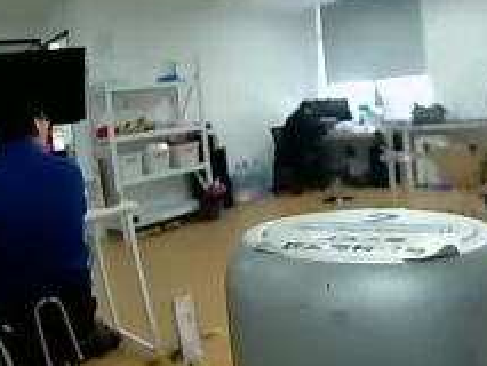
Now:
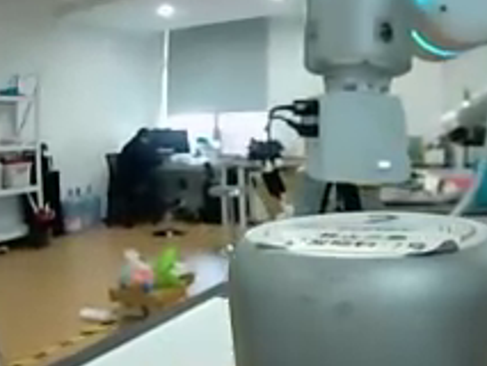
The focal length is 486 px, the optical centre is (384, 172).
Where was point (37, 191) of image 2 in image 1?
[206, 168]
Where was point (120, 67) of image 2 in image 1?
[275, 43]
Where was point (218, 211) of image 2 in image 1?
[385, 175]
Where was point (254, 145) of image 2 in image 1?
[418, 110]
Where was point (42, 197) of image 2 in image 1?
[211, 174]
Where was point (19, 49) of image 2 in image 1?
[171, 36]
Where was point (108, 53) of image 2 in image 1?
[263, 32]
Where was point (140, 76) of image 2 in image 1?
[296, 50]
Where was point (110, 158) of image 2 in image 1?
[275, 132]
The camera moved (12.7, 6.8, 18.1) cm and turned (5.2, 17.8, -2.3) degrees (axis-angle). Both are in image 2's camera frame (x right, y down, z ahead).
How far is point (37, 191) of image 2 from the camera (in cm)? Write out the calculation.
Match in image 1: (206, 168)
Lens distortion: too large to triangulate
Depth by eye ≈ 393.3 cm
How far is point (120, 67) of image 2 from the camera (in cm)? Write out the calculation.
Match in image 1: (275, 43)
Lens distortion: too large to triangulate
Depth by eye ≈ 501.7 cm
